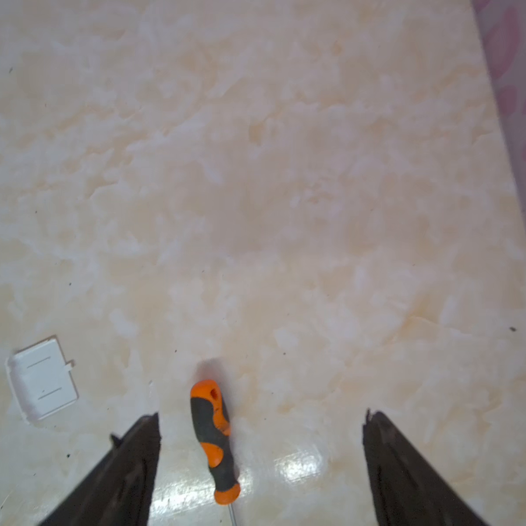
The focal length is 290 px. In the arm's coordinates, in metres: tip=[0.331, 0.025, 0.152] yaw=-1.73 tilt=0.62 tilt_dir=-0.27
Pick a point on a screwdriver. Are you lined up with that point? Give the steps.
Screwdriver: pixel (213, 436)
Where the gripper would land if lowered vertically: (241, 358)
Gap right in the picture ≈ -0.021 m
Gap up in the picture ≈ -0.048 m
Picture right, in the arm's axes = (cos(yaw), sin(yaw)) = (cos(-1.73), sin(-1.73)) = (-0.159, -0.987)
Picture up, in the arm's axes = (-sin(yaw), cos(yaw)) = (0.987, -0.159)
Move = gap right × picture right + gap up × picture up = -0.021 × (-0.159, -0.987) + (-0.048) × (0.987, -0.159) = (-0.044, 0.028) m
New position = tip + move = (0.331, 0.025) + (-0.044, 0.028) = (0.287, 0.053) m
Distance to move = √((-0.044)² + 0.028²) = 0.052 m
Lined up (within 0.02 m)? 0.052 ≥ 0.02, so no
